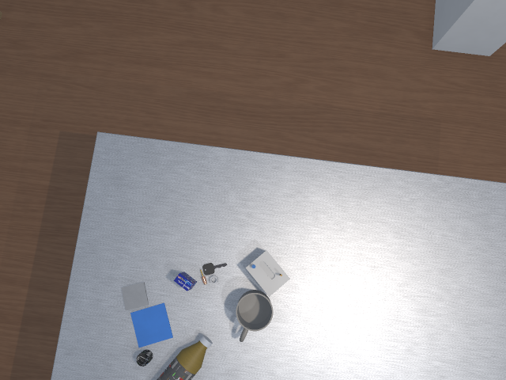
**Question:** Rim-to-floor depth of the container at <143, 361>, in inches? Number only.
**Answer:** 1.3

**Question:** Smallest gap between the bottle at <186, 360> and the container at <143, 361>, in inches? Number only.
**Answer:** 1.6

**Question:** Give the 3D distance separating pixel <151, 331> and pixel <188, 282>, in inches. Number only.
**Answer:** 6.8

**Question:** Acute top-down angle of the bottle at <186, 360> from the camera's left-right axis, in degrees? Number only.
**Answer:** 50

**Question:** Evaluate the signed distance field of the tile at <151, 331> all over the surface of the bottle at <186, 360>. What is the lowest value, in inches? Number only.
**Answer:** 1.6

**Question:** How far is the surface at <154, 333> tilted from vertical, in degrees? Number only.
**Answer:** 90

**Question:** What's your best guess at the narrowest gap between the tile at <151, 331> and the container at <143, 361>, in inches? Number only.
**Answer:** 0.3

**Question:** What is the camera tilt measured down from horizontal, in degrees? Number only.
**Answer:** 81

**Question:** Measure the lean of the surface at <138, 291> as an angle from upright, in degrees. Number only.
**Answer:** 90

